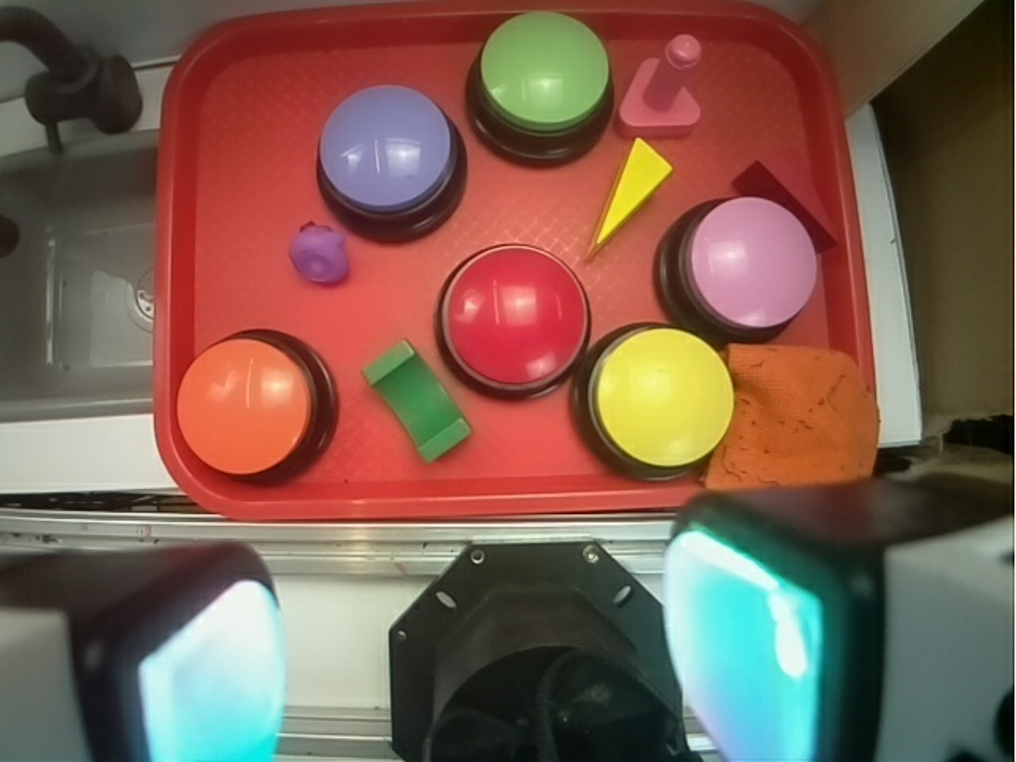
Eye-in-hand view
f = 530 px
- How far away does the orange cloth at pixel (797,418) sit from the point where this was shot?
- The orange cloth at pixel (797,418) sits about 26.9 cm away.
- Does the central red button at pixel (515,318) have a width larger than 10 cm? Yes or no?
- no
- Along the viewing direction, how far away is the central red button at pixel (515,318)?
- Approximately 27.6 cm.
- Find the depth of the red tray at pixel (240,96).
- Looks like 31.5 cm.
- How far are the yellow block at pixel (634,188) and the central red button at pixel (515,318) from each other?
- Around 9.5 cm, point to point.
